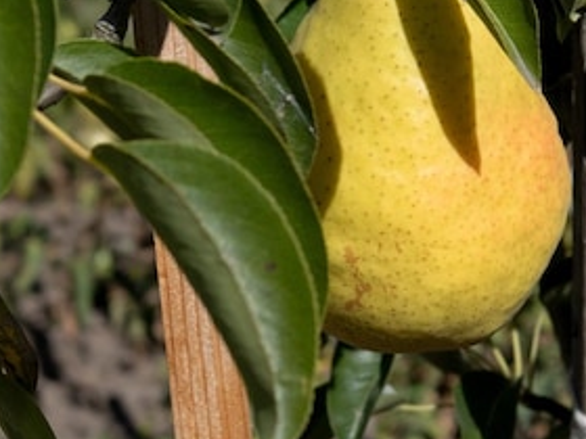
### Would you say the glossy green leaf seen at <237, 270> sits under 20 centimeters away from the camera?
nope

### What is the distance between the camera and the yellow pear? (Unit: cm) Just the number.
60.7

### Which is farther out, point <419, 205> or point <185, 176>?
point <419, 205>

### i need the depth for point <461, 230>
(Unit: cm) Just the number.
61.1

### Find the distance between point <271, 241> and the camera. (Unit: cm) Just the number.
49.0

